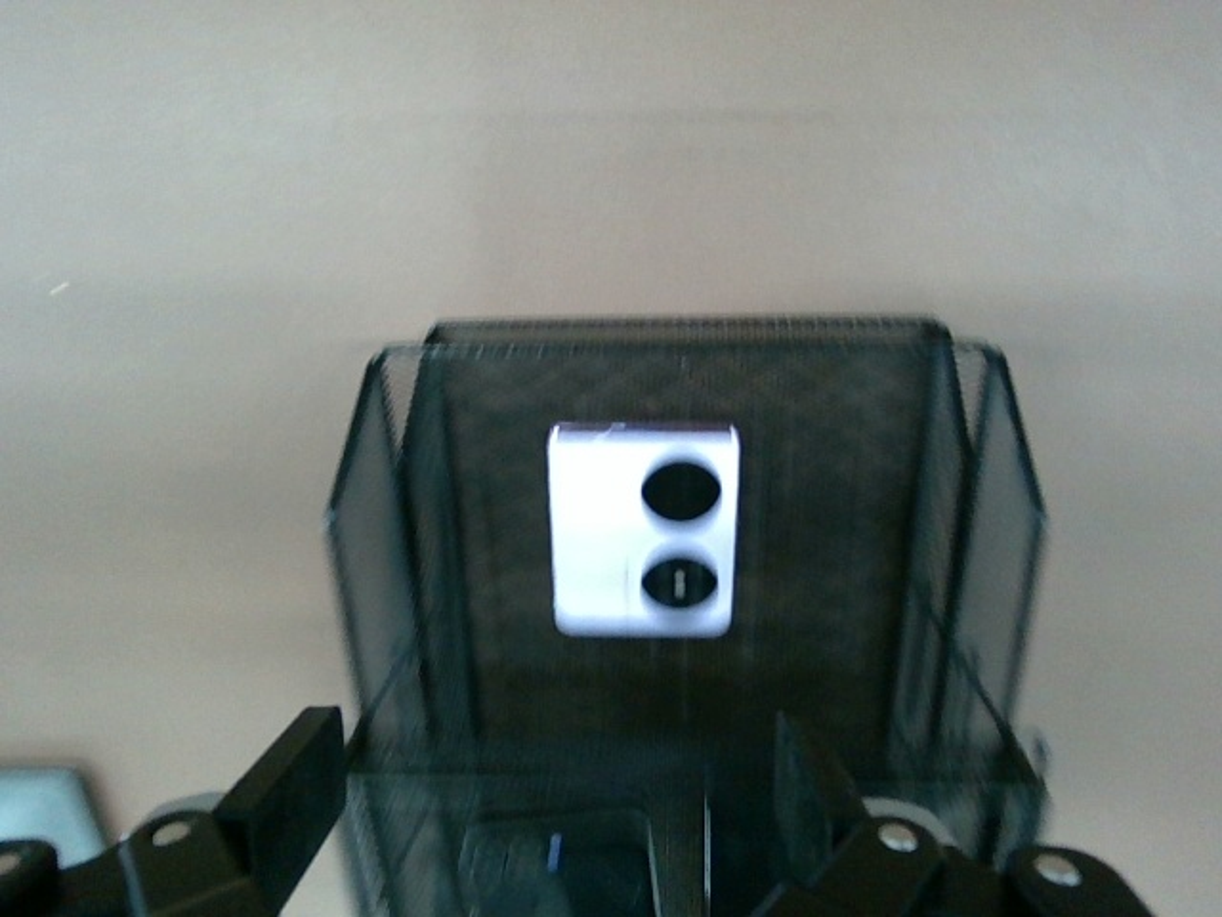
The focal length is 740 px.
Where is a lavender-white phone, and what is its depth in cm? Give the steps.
Pixel: (644, 530)
Opposite edges: (550, 530), (736, 530)
Span in the image = 736 − 550 = 186 px
Real span ≈ 9.5 cm
Depth = focal length × real span ÷ span in the image = 740 × 9.5 ÷ 186 = 37.8 cm
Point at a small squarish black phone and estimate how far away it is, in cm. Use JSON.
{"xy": [556, 862], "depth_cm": 28.1}
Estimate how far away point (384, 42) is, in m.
0.320
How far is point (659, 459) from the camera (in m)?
0.367
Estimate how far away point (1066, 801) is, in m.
0.425
